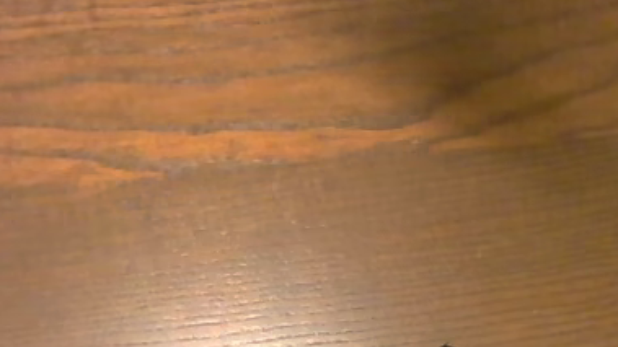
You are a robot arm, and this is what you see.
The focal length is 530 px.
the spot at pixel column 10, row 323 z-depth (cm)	28
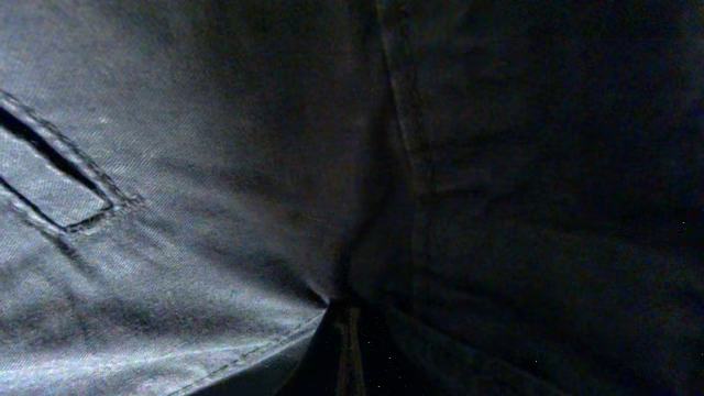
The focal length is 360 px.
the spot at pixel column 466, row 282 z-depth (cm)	10
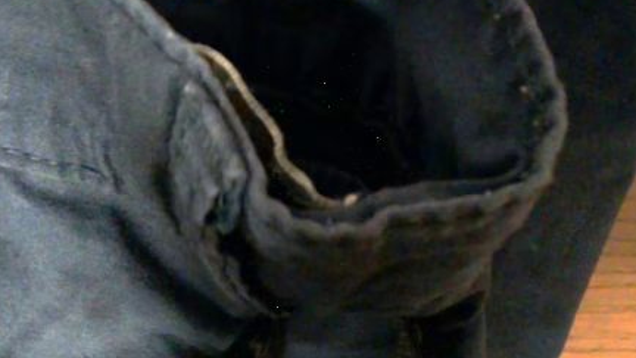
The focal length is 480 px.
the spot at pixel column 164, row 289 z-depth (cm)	11
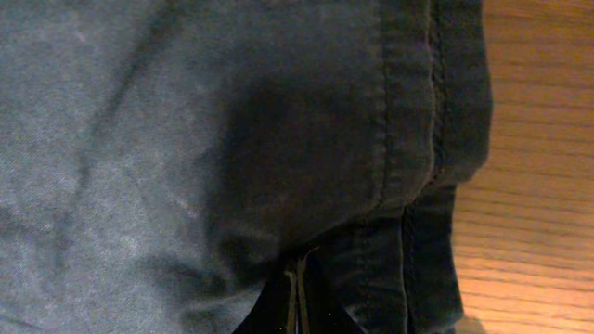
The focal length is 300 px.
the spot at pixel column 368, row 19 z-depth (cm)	8
